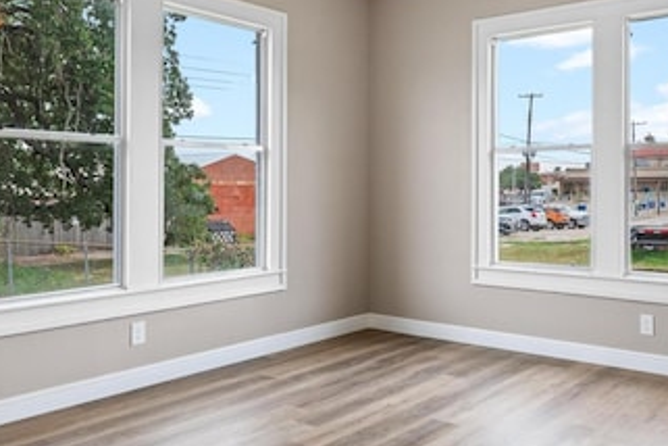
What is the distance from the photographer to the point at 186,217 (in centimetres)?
459

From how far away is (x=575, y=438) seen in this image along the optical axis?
10.2 feet

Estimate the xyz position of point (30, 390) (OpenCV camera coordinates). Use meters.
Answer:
(-1.54, 0.87, 3.87)

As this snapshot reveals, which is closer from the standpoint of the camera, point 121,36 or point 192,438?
point 192,438

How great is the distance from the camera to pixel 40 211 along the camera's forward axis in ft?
13.0

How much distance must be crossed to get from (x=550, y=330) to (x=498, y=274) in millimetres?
578

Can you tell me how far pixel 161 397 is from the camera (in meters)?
4.11

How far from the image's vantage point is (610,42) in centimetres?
422

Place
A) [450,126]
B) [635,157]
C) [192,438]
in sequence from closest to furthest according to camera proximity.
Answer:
1. [192,438]
2. [635,157]
3. [450,126]

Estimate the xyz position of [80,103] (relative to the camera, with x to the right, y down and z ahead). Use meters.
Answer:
(-1.40, -0.69, 4.07)

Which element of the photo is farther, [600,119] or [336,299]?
[336,299]

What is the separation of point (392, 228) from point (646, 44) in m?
2.50

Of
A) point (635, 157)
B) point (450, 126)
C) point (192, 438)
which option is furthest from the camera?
point (450, 126)

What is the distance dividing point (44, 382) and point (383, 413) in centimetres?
181

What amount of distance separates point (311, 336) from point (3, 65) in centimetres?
274

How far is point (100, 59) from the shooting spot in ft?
13.6

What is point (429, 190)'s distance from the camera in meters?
5.34

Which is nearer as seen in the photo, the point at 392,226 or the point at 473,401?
the point at 473,401

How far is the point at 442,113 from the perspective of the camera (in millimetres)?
5218

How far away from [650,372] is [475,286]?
1.45m

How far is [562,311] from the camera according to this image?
15.0 ft

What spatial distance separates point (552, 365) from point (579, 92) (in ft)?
6.32

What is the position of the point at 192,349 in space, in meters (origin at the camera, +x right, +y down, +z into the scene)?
(-0.87, 0.81, 4.57)
